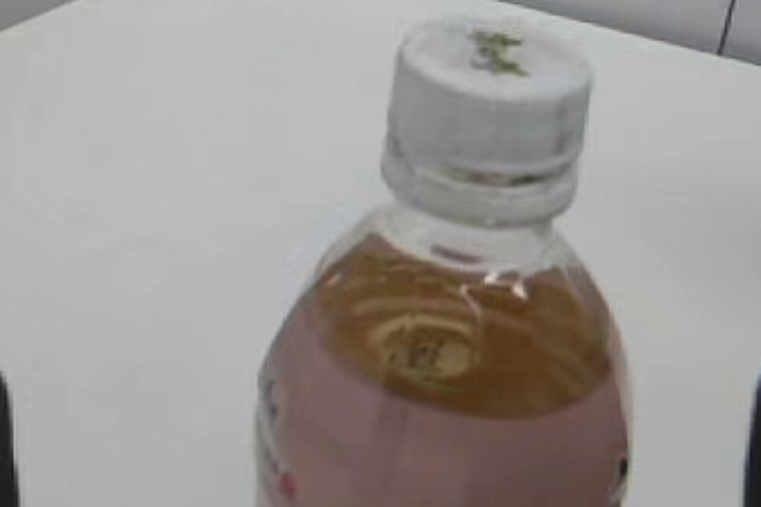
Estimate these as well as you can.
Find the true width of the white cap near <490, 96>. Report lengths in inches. 1.1 in.
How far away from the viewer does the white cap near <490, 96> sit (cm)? 15.1 cm.
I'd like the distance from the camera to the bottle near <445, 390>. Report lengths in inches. 6.2 in.
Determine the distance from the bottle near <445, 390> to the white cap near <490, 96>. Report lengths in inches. 1.7 in.
